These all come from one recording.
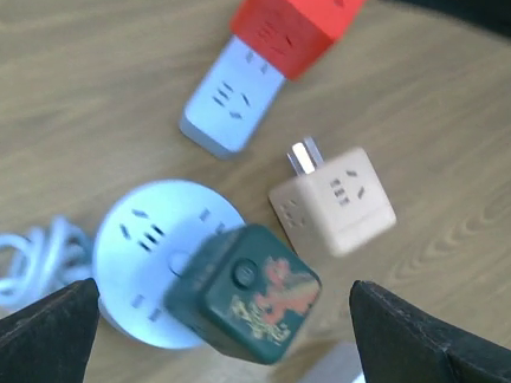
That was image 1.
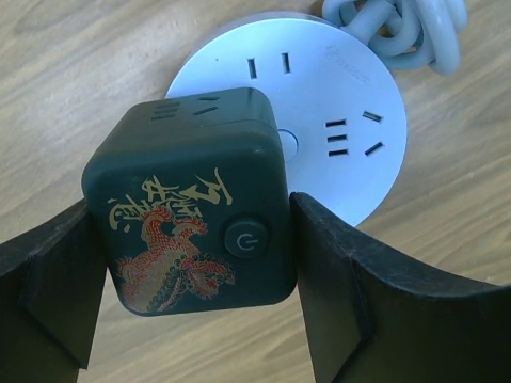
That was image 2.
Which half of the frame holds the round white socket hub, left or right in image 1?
Left
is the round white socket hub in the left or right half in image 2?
Right
